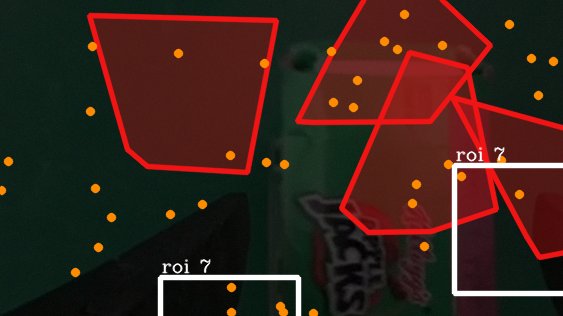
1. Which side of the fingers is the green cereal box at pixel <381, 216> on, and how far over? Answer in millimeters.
In the left-right direction, the green cereal box at pixel <381, 216> is displaced from the claw by 4 millimetres left.
